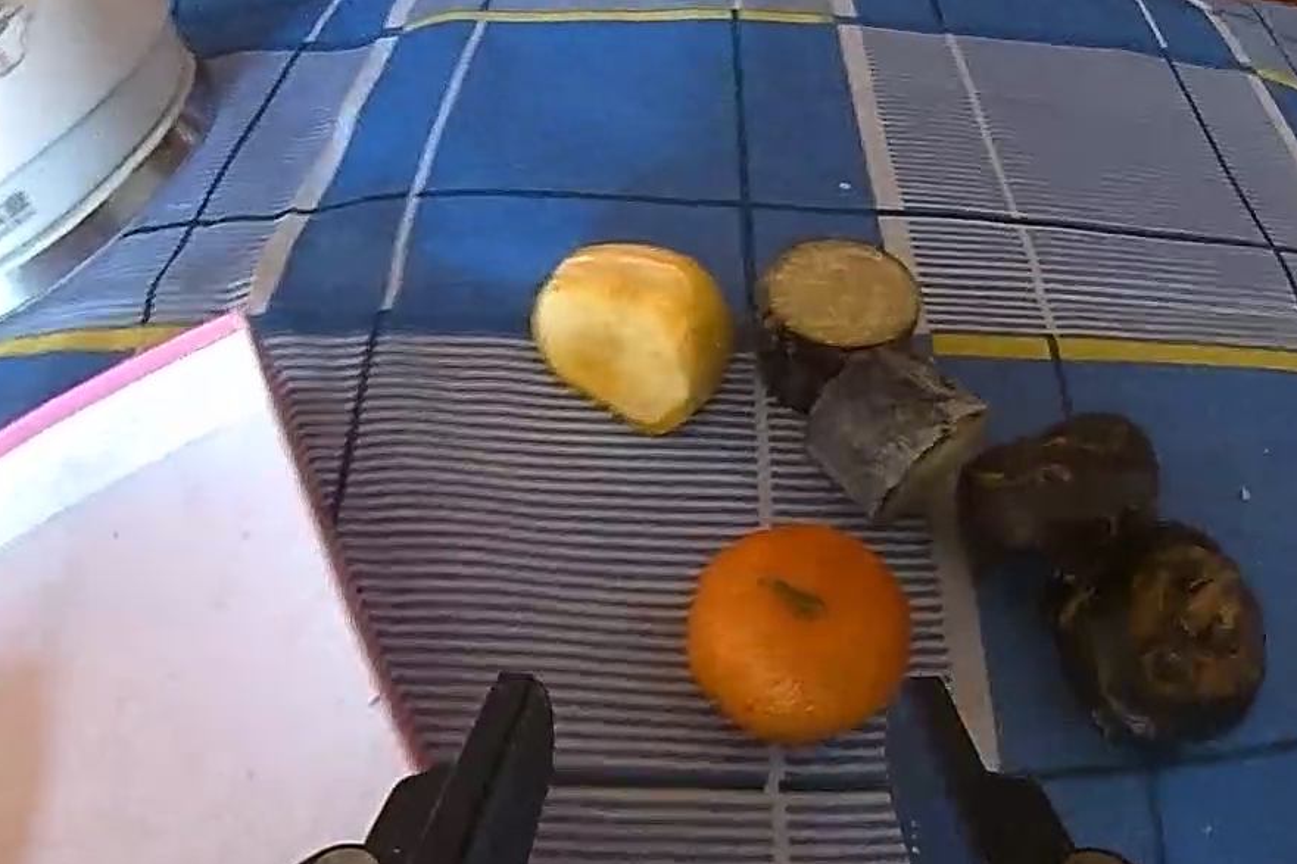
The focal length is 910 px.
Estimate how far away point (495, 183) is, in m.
0.25
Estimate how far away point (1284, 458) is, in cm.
20.8
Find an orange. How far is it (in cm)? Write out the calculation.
Pixel: (798, 632)
Endpoints: (685, 635), (912, 635)
Apparent span = 912 - 685 = 227 px
Physical span ~ 3.9 cm
Distance from the camera = focal length * physical span / apparent span = 910 * 3.9 / 227 = 15.6 cm
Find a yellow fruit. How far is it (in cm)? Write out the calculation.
Pixel: (632, 352)
Endpoints: (591, 401), (679, 253)
Apparent span = sqrt((679 - 591)**2 + (401 - 253)**2) = 172 px
Physical span ~ 3.9 cm
Distance from the camera = focal length * physical span / apparent span = 910 * 3.9 / 172 = 20.6 cm
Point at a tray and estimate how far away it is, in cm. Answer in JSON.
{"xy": [30, 495], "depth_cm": 17.6}
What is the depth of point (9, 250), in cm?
21.9
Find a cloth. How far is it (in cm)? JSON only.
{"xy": [1235, 168], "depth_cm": 27.3}
